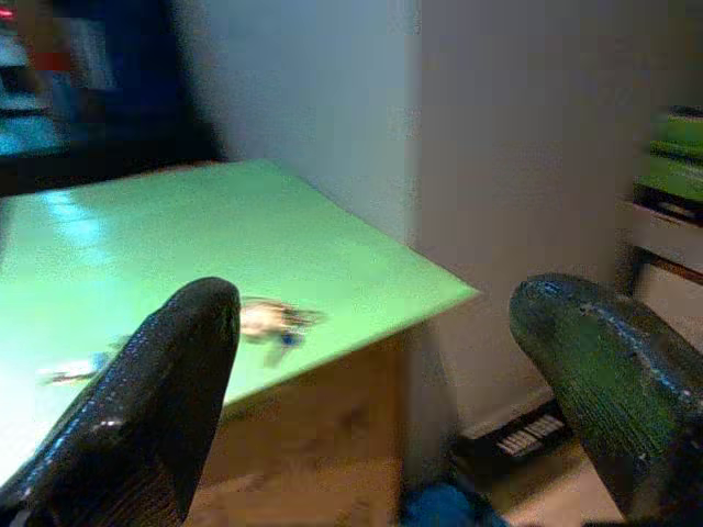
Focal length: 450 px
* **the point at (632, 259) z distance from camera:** 80.9 cm.
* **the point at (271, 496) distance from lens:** 45.2 cm.
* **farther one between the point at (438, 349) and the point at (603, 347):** The point at (438, 349).
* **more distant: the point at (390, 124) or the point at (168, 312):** The point at (390, 124).
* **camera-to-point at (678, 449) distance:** 6.1 cm.
